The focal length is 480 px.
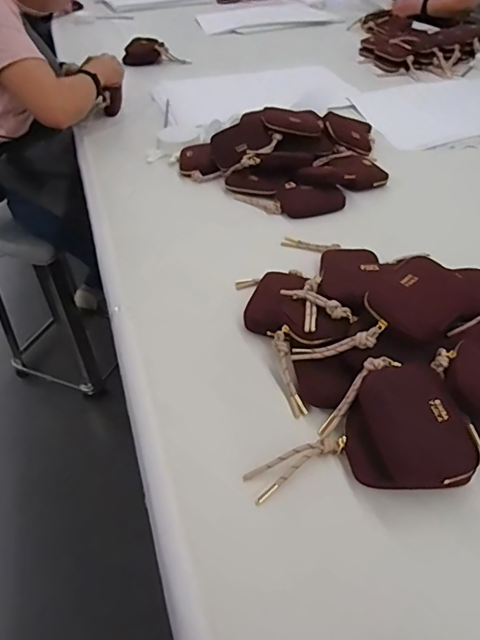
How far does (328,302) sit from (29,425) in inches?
52.06

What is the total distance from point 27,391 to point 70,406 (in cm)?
16.3

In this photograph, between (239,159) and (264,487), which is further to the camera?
(239,159)

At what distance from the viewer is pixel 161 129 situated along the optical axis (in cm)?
106.0

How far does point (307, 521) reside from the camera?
46.3 cm

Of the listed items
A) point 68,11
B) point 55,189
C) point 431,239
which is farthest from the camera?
point 68,11

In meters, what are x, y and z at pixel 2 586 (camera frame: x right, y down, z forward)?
(-0.660, 0.738, 1.349)

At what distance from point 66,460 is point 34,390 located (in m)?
0.26

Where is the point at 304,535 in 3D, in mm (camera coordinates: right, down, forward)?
(61, 204, 461)

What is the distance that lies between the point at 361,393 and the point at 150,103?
3.334ft

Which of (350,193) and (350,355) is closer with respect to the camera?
(350,355)

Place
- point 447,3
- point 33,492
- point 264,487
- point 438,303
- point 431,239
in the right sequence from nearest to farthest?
point 264,487
point 438,303
point 431,239
point 33,492
point 447,3

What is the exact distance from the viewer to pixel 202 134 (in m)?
1.00

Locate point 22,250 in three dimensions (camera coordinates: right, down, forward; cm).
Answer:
(-54.6, -17.5, 118.8)

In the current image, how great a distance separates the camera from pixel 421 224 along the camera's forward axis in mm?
827

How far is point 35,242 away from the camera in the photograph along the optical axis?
3.887ft

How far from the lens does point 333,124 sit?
3.014ft

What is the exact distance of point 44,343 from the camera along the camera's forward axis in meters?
1.67

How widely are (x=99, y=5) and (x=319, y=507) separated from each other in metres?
2.31

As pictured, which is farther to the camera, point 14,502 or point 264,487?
point 14,502

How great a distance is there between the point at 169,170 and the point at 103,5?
159.9 centimetres

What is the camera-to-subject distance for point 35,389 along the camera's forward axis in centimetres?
158.0

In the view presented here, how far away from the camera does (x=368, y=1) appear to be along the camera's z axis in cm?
197.3
